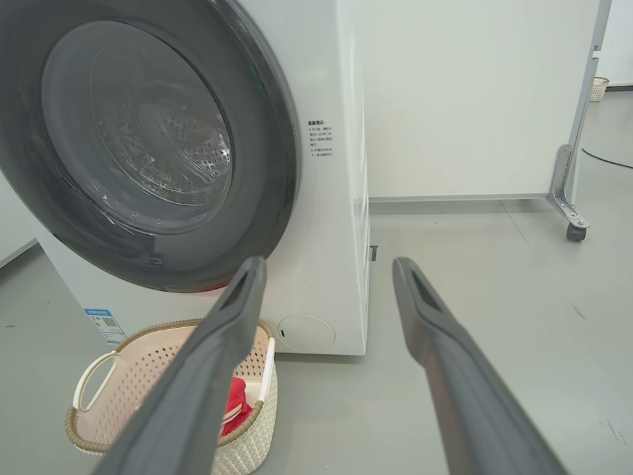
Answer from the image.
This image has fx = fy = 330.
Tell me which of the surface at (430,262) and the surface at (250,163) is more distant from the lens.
Seen from the camera, of the surface at (430,262) and the surface at (250,163) the further one is the surface at (430,262).
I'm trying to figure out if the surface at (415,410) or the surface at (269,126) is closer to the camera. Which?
In the depth comparison of the surface at (415,410) and the surface at (269,126), the closer one is the surface at (269,126).
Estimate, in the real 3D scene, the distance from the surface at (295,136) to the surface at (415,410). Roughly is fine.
The surface at (295,136) and the surface at (415,410) sit about 49 centimeters from each other.
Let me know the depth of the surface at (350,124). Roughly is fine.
From where the picture was taken, the surface at (350,124) is about 42 centimeters away.
